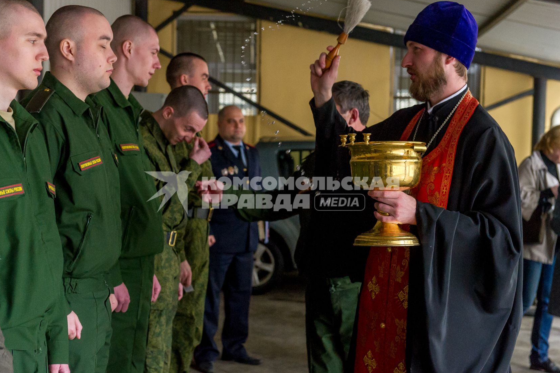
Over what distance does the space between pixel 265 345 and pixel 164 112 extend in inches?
91.7

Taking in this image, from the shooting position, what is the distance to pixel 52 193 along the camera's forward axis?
1.74 m

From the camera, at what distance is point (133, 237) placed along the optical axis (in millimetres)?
2350

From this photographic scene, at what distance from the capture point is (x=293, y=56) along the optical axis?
31.1ft

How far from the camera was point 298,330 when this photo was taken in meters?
5.00

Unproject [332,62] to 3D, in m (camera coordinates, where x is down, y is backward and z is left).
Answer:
(-0.40, -1.92, -0.17)

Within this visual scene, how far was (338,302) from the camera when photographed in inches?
100

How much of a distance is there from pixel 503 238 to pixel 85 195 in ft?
4.31

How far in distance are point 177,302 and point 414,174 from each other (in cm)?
166

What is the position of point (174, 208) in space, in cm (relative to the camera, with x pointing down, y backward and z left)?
(10, -280, 51)

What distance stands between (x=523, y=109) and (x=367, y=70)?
3.10 metres

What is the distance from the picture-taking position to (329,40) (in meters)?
8.51

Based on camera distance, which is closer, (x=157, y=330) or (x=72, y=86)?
(x=72, y=86)

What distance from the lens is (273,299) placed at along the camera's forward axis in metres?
6.10

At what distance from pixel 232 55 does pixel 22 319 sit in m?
9.37

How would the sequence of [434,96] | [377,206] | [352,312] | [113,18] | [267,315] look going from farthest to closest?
[113,18], [267,315], [352,312], [434,96], [377,206]

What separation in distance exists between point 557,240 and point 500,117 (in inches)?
241

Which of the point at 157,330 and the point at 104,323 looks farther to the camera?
the point at 157,330

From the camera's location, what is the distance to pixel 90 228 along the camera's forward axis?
1.93 m

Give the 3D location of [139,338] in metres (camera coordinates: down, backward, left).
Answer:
(0.64, -2.47, 0.60)

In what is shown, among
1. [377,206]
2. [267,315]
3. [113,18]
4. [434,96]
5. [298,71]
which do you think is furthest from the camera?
[298,71]

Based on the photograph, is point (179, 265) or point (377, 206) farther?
point (179, 265)

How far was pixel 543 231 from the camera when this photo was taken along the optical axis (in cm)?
421
